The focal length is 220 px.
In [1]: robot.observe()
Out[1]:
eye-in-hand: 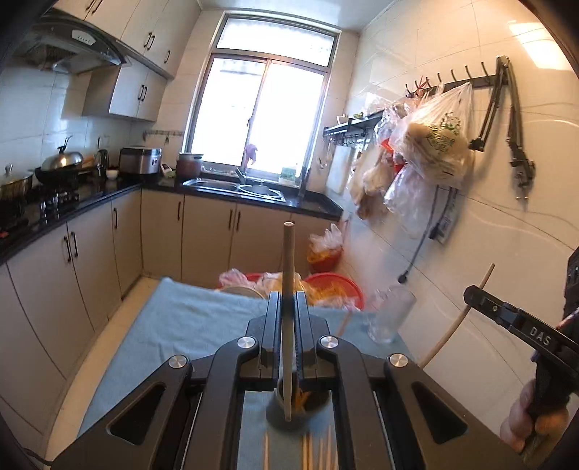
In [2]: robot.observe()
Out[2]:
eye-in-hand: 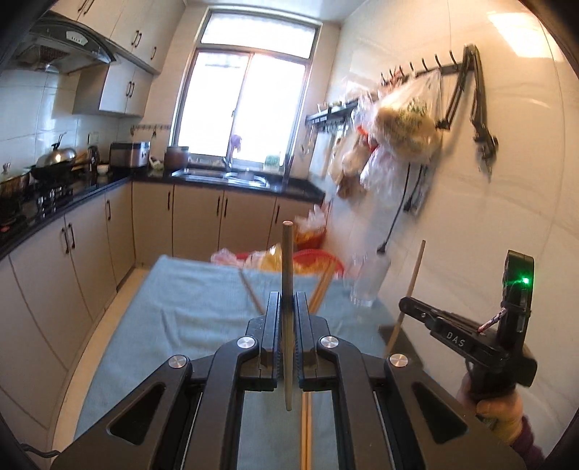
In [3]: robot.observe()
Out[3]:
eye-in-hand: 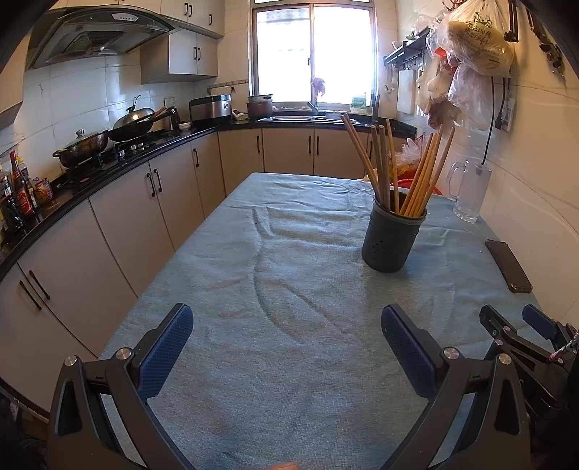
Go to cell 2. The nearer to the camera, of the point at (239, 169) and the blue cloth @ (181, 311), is the blue cloth @ (181, 311).
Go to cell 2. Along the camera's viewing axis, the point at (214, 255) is 1023 mm out.
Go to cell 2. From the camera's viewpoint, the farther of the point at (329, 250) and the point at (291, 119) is the point at (291, 119).
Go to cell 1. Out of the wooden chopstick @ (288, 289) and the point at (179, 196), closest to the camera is the wooden chopstick @ (288, 289).
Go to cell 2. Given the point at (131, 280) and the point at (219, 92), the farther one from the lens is the point at (219, 92).
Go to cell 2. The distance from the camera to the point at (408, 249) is 724 mm.
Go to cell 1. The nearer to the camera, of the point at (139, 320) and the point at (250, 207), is the point at (139, 320).
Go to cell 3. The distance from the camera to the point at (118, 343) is 199 mm.
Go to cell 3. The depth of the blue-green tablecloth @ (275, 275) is 313 mm.
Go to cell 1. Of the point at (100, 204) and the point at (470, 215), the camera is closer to the point at (470, 215).
